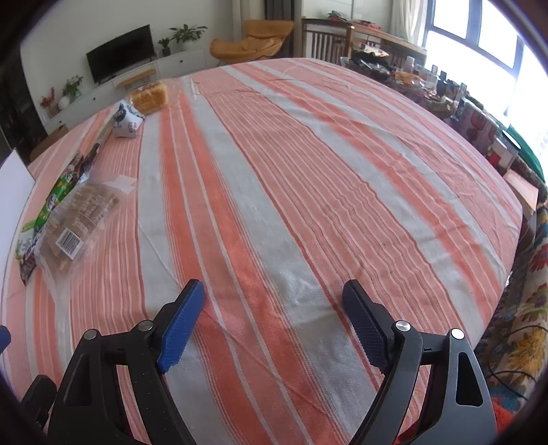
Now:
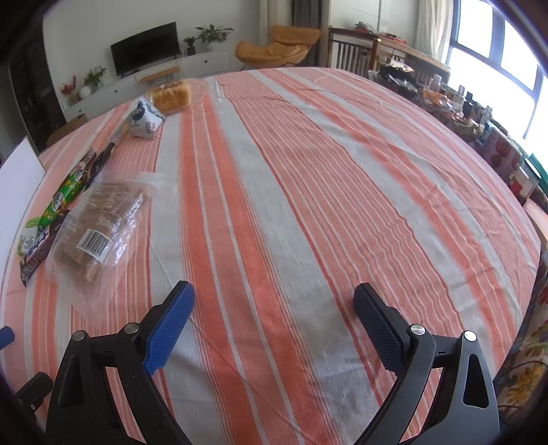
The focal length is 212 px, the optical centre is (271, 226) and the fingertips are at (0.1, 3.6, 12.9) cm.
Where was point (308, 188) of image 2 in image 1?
[275, 164]
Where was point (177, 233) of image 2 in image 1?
[162, 212]
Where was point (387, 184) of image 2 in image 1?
[350, 155]
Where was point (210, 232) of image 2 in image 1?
[190, 208]
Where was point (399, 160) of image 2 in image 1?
[363, 134]
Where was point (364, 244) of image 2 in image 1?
[327, 205]
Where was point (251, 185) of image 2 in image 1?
[224, 167]
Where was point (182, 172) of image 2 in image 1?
[163, 162]
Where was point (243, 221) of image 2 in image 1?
[218, 196]
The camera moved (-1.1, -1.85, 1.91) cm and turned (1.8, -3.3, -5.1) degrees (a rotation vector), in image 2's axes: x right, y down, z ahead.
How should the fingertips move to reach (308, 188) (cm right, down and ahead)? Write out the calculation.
Same point in image 1: (275, 164)
Lens distortion: small
Without the rotation = (275, 164) rotated by (-1.8, 3.3, 5.1) degrees = (292, 172)
Disparity in x = 292 - 308 = -16 px
Pixels from centre = 292 - 271 = 21 px
Depth = (focal length * move right - pixels from centre * move ahead) / disparity = (212 * (-1.1) - 21 * 1.91) / (-16) = (-233.2 - 40.11) / (-16) = -273.31 / (-16) = 17.1 cm
Right of the camera = (x - centre x) * depth / focal length = (308 - 271) * 17.1 / 212 = 3.0 cm
Down from the camera = (y - centre y) * depth / focal length = (188 - 226) * 17.1 / 212 = -3.1 cm
Offset = (right, down, depth) - fingertips = (3.0, -3.1, 17.1) - (0.1, 3.6, 12.9) = (2.9, -6.7, 4.2) cm
Between the fingers? no
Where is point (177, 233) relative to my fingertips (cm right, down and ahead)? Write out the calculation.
Same point in image 1: (162, 212)
Lens distortion: too large to triangulate
Depth by eye ≈ 14.2 cm
Right of the camera ≈ -6.7 cm
Down from the camera ≈ 0.5 cm
Offset = (right, down, depth) - fingertips = (-6.7, 0.5, 14.2) - (0.1, 3.6, 12.9) = (-6.8, -3.1, 1.3) cm
Between the fingers? no
